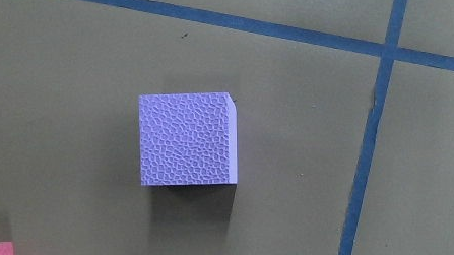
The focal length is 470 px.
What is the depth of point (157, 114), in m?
0.317
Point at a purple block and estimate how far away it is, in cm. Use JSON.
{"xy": [188, 129], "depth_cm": 31.6}
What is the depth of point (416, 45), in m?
0.359
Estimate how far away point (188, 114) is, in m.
0.316
